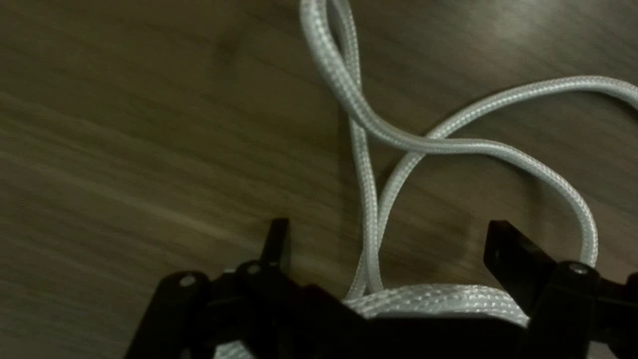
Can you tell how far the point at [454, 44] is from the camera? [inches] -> 5.7
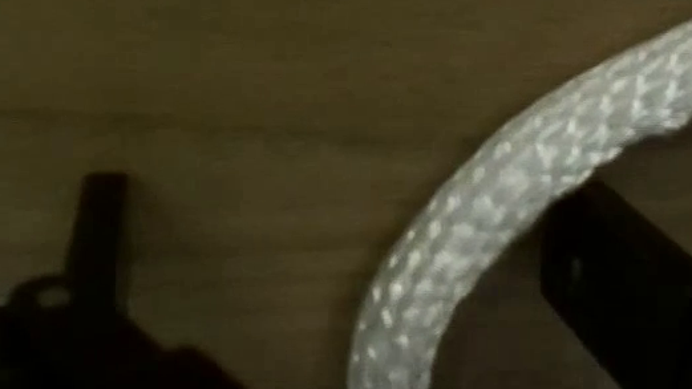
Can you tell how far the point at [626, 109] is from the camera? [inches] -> 6.3
